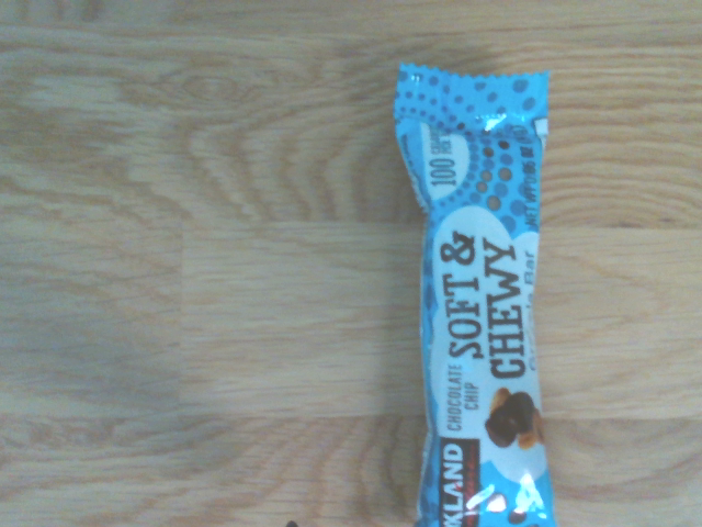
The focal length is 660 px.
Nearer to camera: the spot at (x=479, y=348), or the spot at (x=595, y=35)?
spot at (x=479, y=348)

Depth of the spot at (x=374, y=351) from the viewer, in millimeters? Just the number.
176

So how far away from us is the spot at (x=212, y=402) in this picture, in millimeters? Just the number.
172

